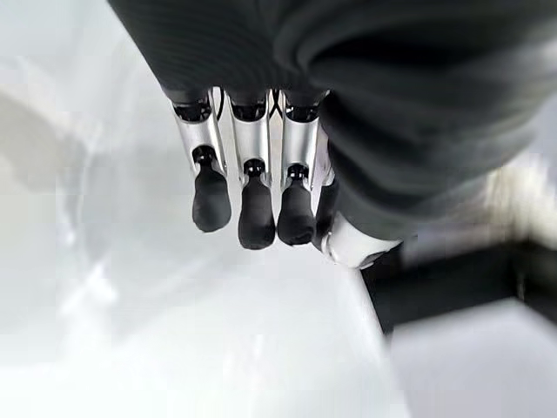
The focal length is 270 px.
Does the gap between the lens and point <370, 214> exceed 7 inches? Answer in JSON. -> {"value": false}
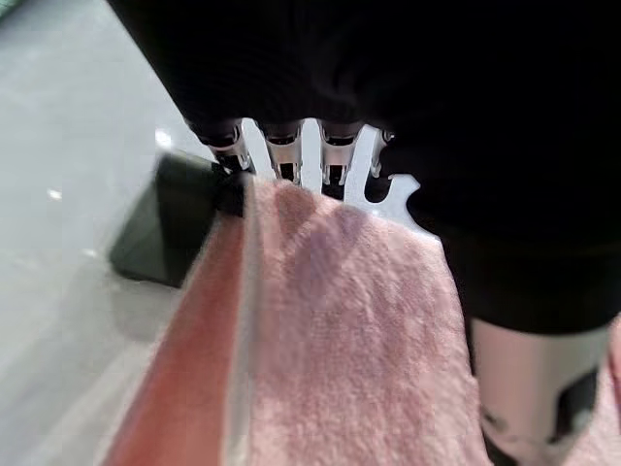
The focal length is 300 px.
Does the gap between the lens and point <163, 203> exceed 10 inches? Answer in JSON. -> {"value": false}
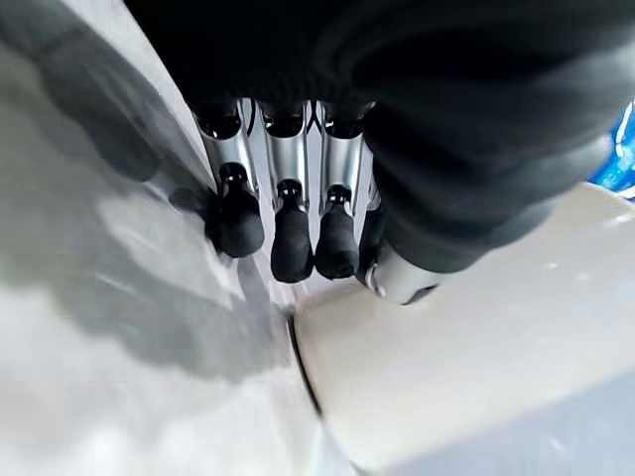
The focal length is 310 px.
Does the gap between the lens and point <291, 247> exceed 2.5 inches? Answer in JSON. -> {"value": true}
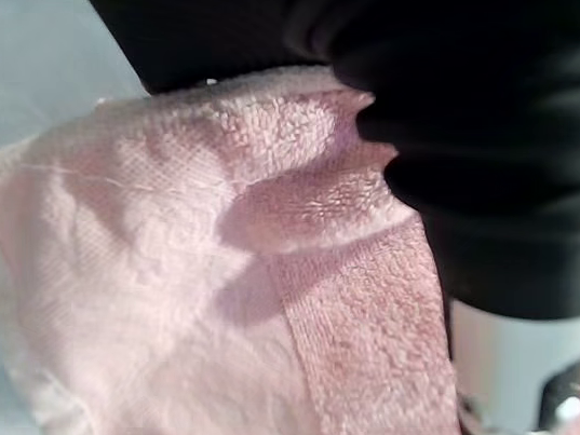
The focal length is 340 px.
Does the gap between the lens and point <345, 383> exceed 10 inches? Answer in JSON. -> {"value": false}
